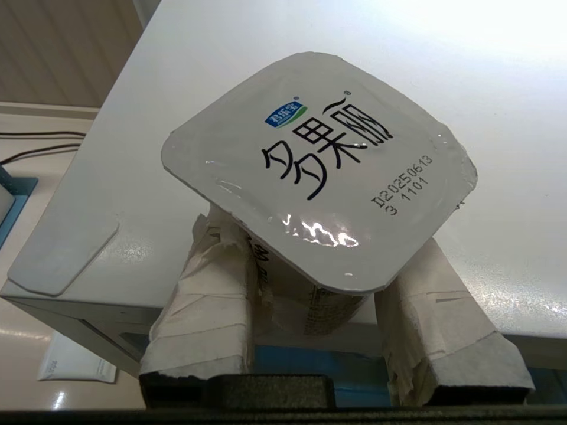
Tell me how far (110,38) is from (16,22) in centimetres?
18.6

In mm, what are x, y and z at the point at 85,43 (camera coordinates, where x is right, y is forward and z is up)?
(-396, 762, 339)

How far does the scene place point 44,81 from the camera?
858 millimetres

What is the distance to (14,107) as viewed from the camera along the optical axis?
36.20 inches

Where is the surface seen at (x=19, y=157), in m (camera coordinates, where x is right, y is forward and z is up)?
(-0.590, 0.846, 0.123)

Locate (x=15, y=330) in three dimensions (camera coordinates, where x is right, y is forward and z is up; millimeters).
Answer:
(-439, 618, -194)

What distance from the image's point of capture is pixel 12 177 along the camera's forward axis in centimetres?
74.7

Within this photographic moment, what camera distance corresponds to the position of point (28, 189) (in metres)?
0.79

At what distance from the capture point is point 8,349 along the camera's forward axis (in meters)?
0.60

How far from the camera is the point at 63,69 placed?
0.82m

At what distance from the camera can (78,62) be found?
80.5 centimetres

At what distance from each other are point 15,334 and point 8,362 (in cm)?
4.5

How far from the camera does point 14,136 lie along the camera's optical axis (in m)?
0.88

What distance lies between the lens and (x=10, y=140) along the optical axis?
0.88 meters
